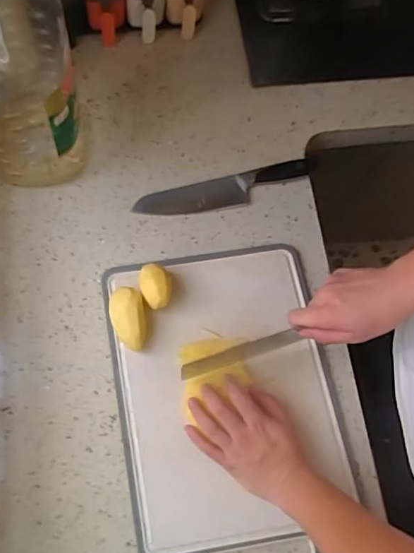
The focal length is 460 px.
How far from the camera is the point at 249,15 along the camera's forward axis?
84.9cm

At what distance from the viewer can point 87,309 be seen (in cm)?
63.7

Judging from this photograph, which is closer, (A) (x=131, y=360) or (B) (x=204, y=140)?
(A) (x=131, y=360)

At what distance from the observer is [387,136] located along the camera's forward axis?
838mm

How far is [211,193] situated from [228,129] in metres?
0.12

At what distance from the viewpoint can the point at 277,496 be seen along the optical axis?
0.55m

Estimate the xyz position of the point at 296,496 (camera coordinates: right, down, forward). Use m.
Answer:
(0.094, 0.238, 0.510)

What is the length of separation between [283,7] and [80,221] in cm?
52.9

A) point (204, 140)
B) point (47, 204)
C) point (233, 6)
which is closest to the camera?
point (47, 204)

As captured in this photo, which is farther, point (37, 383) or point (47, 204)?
point (47, 204)

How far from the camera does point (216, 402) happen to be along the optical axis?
1.842 ft

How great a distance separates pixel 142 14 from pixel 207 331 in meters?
0.53

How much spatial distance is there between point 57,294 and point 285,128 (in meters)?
0.45

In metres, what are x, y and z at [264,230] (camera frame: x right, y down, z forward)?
(0.084, -0.069, 0.717)

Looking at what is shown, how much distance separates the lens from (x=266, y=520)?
57.6 centimetres

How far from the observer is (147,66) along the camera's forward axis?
78.3 centimetres

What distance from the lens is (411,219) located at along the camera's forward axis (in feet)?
5.03

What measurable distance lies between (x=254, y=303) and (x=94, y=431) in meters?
0.28

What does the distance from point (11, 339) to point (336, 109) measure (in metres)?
0.63

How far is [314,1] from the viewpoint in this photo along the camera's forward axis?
0.84m

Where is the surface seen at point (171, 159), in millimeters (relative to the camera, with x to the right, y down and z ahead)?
(-58, -184, 735)

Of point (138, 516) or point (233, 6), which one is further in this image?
point (233, 6)

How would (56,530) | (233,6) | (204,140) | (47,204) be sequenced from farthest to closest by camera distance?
(233,6), (204,140), (47,204), (56,530)
